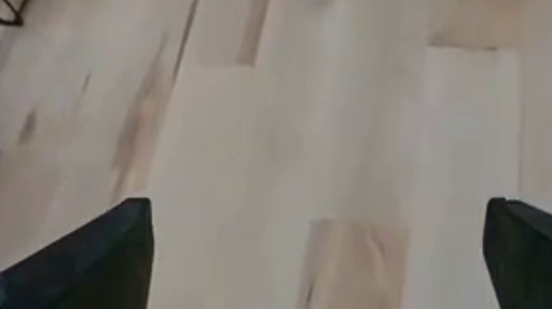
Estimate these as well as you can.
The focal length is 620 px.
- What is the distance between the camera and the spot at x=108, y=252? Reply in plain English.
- In this image, the depth of the spot at x=108, y=252 is roughly 8.4 cm.
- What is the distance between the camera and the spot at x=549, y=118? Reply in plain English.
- In this image, the depth of the spot at x=549, y=118 is roughly 27.4 cm.
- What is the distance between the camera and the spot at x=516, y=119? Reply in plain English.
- In this image, the depth of the spot at x=516, y=119 is roughly 27.7 cm.
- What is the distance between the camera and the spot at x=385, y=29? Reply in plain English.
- In this image, the depth of the spot at x=385, y=29 is roughly 31.5 cm.
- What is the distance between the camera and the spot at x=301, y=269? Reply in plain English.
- In this image, the depth of the spot at x=301, y=269 is roughly 27.5 cm.
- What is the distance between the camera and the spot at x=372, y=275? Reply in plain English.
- In this image, the depth of the spot at x=372, y=275 is roughly 26.6 cm.
